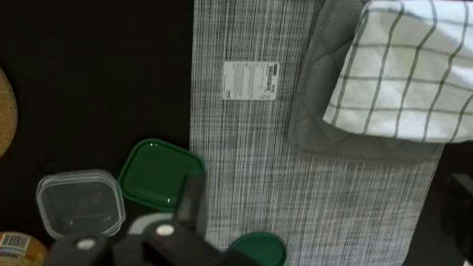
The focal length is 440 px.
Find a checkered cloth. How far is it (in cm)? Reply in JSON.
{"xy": [442, 55], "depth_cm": 46.5}
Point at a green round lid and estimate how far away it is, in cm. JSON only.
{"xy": [262, 245], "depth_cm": 60.8}
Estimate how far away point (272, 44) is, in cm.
46.4
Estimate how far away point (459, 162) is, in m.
0.58
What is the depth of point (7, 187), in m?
0.51
